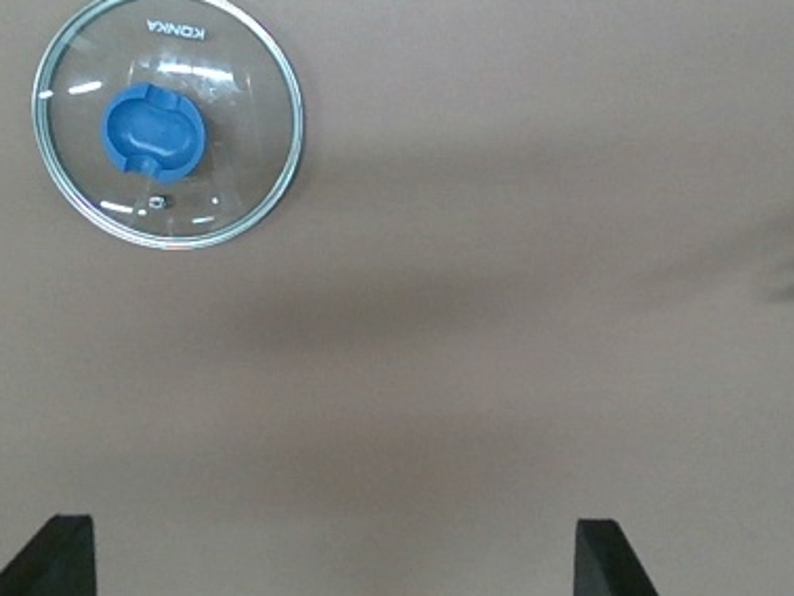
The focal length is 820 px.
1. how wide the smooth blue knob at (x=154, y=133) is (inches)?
2.4 in
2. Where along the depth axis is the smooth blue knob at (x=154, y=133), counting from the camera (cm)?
49.2 cm
